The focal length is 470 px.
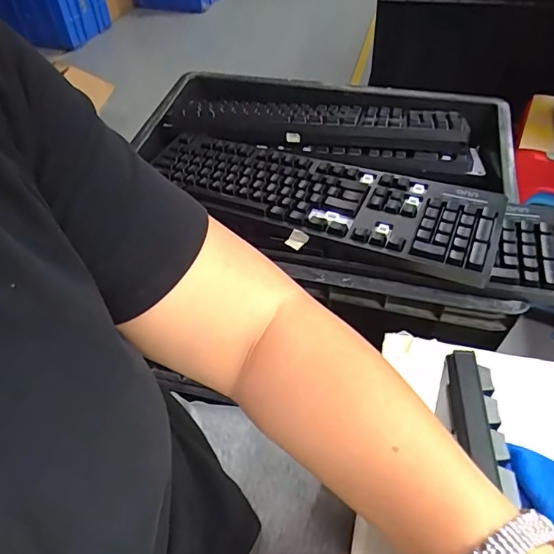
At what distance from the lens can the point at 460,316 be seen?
522 millimetres

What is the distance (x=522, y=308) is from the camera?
18.98 inches

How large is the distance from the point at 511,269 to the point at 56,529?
0.47 metres

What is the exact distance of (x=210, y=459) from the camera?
1.447 ft

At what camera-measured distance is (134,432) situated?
0.22m

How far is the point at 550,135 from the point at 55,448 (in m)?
1.32

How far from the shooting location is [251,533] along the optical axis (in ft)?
1.36

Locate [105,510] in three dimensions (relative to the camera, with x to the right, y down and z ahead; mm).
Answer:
(-73, 100, 201)

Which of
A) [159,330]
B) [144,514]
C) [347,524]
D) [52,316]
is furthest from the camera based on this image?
[347,524]

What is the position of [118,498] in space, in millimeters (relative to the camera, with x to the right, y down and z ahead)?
(-70, 98, 208)

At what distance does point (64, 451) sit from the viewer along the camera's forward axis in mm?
184

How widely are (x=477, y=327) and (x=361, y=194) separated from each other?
0.20 metres

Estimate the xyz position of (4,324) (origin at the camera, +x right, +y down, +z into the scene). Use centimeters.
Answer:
(-9.8, 1.7, 16.9)

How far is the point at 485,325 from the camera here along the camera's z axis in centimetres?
51.8

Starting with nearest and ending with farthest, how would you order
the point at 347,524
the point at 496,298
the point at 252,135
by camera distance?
the point at 347,524
the point at 496,298
the point at 252,135

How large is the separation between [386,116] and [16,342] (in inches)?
26.03

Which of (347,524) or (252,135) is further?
(252,135)

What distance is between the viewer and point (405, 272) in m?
0.51

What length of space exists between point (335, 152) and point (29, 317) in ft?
1.94

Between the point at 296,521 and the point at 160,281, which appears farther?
the point at 296,521

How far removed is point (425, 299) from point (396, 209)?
0.12 metres

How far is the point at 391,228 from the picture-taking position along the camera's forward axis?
1.728 ft

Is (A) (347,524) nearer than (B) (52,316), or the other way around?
(B) (52,316)
